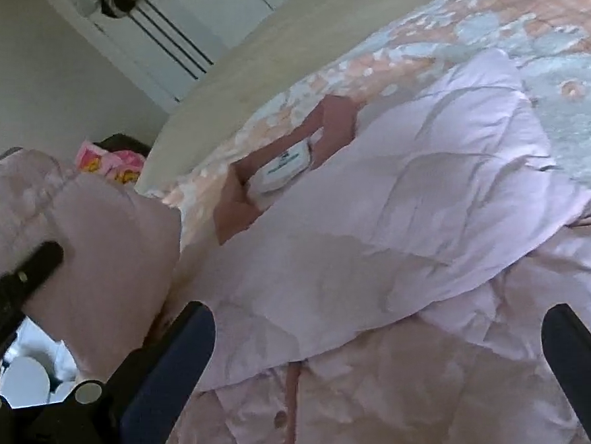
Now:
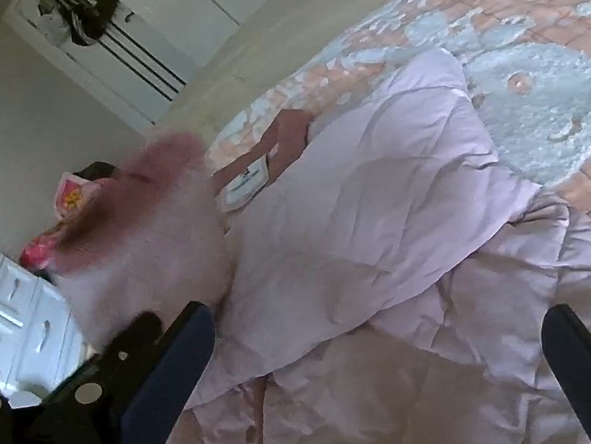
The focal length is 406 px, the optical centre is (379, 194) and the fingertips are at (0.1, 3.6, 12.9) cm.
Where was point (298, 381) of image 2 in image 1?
[339, 368]
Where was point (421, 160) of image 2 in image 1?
[482, 157]
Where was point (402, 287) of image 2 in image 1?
[459, 280]
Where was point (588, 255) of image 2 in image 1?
out of view
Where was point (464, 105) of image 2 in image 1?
[525, 107]
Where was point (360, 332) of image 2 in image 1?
[408, 322]
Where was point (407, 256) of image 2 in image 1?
[466, 250]
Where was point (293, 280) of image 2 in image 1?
[340, 266]
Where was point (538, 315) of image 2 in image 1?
out of view
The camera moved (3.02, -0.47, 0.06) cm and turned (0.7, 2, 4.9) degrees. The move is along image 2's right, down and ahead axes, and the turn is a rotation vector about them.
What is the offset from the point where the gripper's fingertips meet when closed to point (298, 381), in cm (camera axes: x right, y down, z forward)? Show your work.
Same point in image 1: (339, 368)
Lens distortion: too large to triangulate
Depth ~ 26.9 cm
Right of the camera ~ -5.9 cm
Down from the camera ~ 13.6 cm
From the fingertips = (right, down, depth) - fingertips = (-5.9, 13.6, 26.9) - (0.1, 3.6, 12.9) = (-6.0, 10.0, 14.0) cm
Between the fingers? no
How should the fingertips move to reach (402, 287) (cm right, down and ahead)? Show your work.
Same point in image 1: (459, 280)
Lens distortion: small
Corrected for the turn = (459, 280) rotated by (-0.7, -2, -4.9) degrees = (452, 278)
Shift in x = 452 - 402 = 50 px
Pixels from centre = 452 - 379 = 73 px
Depth = (focal length * move right - pixels from centre * move ahead) / shift = (406 * 3.02 - 73 * 0.06) / 50 = (1226.12 - 4.38) / 50 = 1221.74 / 50 = 24.4 cm
Right of the camera = (x - centre x) * depth / focal length = (402 - 379) * 24.4 / 406 = 1.4 cm
Down from the camera = (y - centre y) * depth / focal length = (287 - 194) * 24.4 / 406 = 5.6 cm
From the fingertips = (right, down, depth) - fingertips = (1.4, 5.6, 24.4) - (0.1, 3.6, 12.9) = (1.3, 2.0, 11.5) cm
Between the fingers? no
